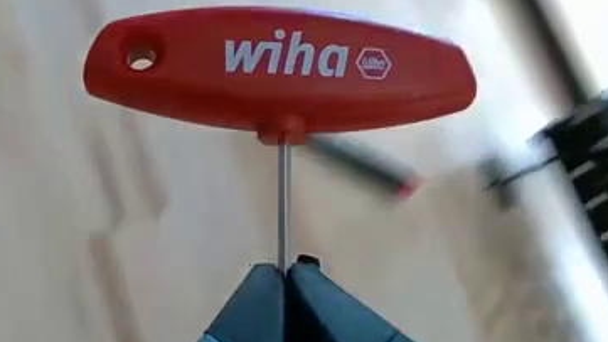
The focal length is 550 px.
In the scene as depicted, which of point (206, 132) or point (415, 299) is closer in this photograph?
point (206, 132)

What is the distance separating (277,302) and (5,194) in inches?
6.37

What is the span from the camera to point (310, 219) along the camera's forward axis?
29.4cm

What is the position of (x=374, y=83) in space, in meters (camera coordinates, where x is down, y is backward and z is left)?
(-0.017, -0.108, -0.013)

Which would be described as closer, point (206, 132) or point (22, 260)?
point (22, 260)

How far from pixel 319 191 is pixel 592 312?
26.1 cm

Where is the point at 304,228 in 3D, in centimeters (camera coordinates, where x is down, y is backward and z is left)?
(3.0, -28.9, 0.1)

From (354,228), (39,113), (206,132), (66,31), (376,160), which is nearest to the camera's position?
(39,113)

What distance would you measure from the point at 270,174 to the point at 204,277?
71mm

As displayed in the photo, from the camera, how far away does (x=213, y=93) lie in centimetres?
10.1

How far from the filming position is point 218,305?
24.0 cm

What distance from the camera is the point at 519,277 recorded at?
393 mm

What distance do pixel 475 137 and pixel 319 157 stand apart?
0.162 metres

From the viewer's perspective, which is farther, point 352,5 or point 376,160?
point 352,5

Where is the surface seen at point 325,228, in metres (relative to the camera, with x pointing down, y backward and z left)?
(0.031, -0.299, -0.011)

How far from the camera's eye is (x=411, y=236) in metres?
0.340

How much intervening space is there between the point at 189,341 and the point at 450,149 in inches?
9.70

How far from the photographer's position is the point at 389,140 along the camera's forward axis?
0.362 meters

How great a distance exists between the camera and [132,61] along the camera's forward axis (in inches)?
4.12

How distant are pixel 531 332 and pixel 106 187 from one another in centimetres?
29.5

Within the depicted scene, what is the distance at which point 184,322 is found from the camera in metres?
0.228

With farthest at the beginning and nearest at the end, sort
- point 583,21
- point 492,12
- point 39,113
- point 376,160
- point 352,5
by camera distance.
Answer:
1. point 583,21
2. point 492,12
3. point 352,5
4. point 376,160
5. point 39,113

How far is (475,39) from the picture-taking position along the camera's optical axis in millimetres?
486
